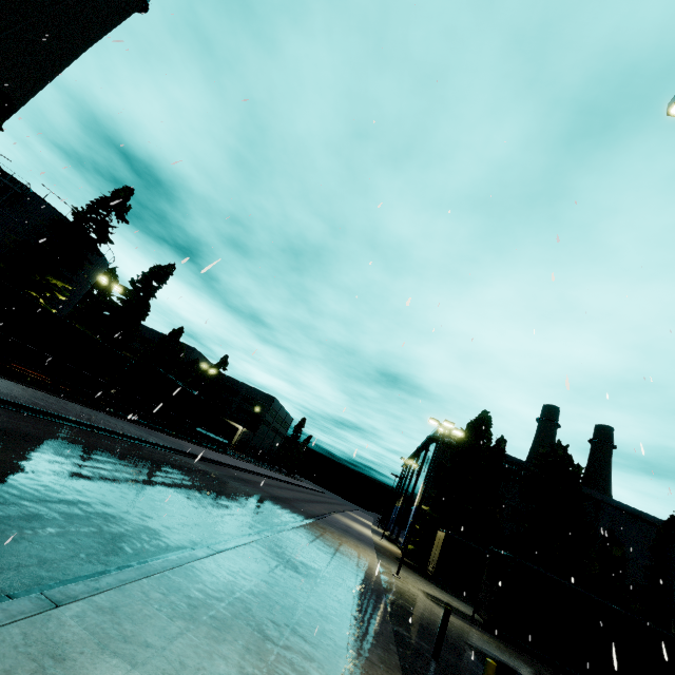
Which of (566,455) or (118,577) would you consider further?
(566,455)

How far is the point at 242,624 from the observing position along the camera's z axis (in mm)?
5969

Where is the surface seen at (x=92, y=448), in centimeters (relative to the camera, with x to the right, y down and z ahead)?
(-1036, 470, 1427)

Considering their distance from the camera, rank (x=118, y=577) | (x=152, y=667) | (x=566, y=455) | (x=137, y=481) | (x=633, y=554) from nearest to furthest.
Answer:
(x=152, y=667) < (x=118, y=577) < (x=137, y=481) < (x=566, y=455) < (x=633, y=554)

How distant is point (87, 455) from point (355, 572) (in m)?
12.2

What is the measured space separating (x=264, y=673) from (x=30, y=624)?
3.16 m

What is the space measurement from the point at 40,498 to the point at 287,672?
6.46 meters

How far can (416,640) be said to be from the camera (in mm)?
10594

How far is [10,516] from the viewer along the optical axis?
6.21 metres

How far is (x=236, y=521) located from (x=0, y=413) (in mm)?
9790

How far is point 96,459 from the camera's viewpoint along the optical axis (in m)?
13.0

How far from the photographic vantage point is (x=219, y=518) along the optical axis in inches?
535

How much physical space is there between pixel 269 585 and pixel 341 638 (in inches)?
80.9

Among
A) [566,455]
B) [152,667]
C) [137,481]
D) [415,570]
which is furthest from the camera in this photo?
[566,455]

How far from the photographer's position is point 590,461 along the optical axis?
164 feet

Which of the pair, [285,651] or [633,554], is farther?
[633,554]

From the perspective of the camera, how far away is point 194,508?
515 inches

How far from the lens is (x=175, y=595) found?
5.83 m

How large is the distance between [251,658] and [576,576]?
33300mm

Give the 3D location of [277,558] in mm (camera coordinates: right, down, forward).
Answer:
(-1956, 7253, 11078)

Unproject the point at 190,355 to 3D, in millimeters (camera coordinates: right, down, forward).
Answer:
(-32150, 4033, 73750)

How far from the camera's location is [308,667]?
5.72 m

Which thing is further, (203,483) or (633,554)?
(633,554)
